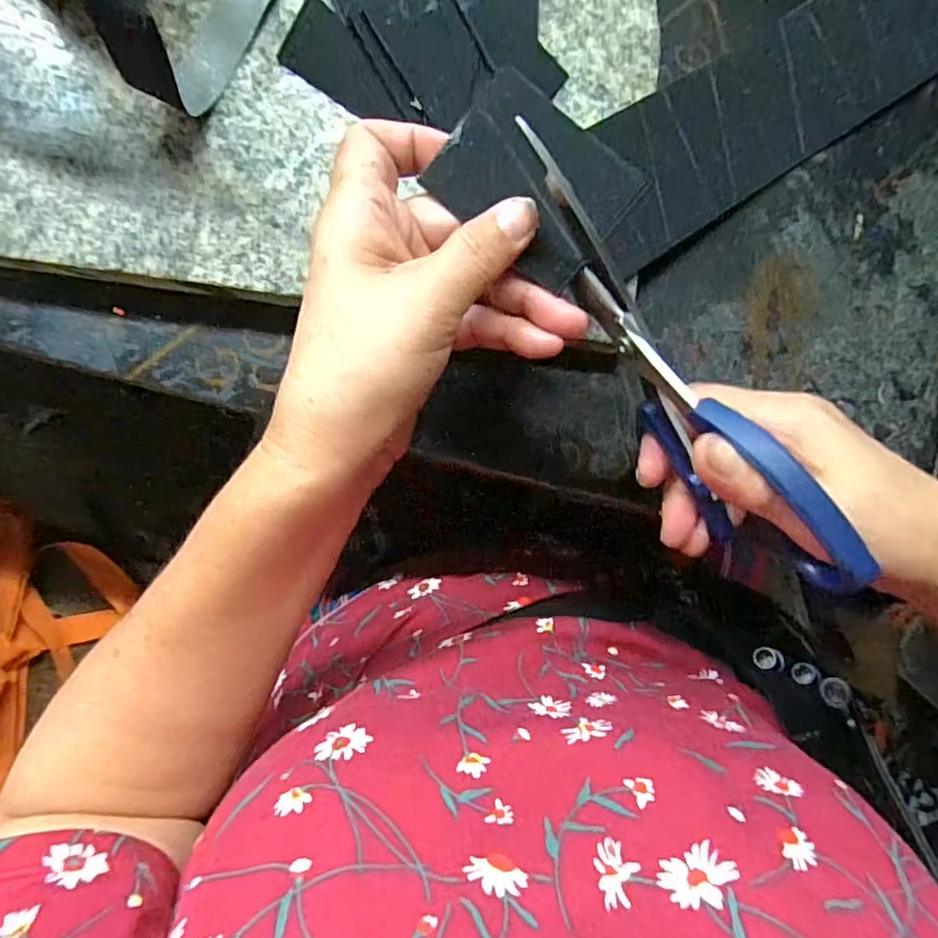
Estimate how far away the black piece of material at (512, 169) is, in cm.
21.4
